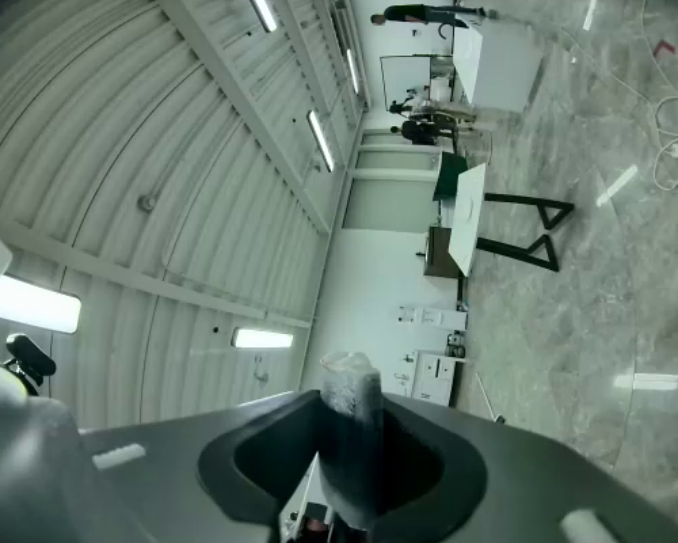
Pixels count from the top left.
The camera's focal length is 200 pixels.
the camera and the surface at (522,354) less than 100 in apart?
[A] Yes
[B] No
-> A
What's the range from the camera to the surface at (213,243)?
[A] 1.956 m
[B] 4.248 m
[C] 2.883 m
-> A
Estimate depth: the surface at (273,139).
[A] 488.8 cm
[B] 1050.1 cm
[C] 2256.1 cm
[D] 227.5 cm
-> D
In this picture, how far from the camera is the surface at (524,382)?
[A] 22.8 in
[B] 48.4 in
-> B
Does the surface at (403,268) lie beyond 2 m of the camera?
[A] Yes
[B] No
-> A
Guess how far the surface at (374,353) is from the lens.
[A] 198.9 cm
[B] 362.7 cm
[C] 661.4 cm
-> B
